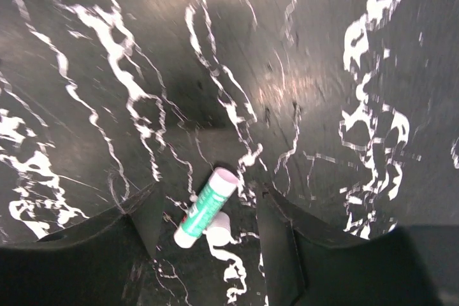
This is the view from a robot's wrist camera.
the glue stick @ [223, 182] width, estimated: 1.8 cm
